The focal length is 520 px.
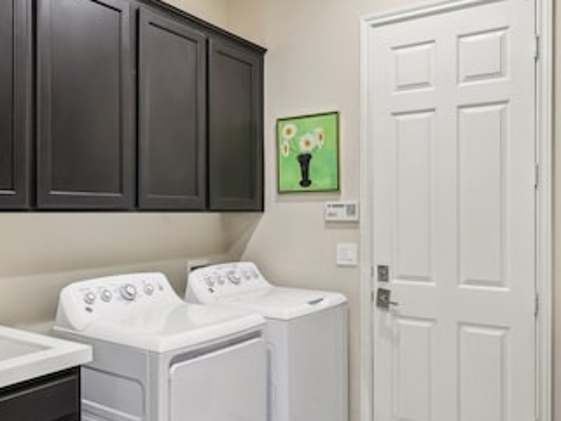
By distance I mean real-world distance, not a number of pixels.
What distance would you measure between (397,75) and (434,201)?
71 centimetres

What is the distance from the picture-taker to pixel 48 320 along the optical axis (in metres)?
2.30

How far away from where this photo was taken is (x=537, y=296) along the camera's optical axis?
2.54 m

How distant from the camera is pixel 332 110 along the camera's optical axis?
3.07m

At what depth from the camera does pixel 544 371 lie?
2.52 meters

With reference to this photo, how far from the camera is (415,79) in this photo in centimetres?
282

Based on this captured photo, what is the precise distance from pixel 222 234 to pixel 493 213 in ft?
5.39

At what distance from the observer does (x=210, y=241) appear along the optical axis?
3322 mm

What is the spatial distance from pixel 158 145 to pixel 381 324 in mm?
1554

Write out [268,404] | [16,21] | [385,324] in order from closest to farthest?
[16,21], [268,404], [385,324]

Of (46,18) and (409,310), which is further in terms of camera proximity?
(409,310)

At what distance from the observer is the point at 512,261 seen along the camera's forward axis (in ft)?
8.52

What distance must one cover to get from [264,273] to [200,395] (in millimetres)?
1369

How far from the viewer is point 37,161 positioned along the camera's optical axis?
1.87 meters

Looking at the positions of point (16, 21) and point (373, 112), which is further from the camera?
point (373, 112)

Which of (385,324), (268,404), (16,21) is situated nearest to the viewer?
(16,21)

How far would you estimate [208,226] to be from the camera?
331 cm

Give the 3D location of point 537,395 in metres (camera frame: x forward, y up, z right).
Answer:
(2.54, -0.87, 1.20)

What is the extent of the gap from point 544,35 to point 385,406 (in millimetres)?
2036

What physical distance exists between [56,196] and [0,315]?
624mm

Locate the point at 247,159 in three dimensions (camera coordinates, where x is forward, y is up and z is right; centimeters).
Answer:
(312, 30, -21)

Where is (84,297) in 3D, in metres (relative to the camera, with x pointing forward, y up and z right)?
(2.19, -0.38, -0.86)

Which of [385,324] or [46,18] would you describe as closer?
[46,18]
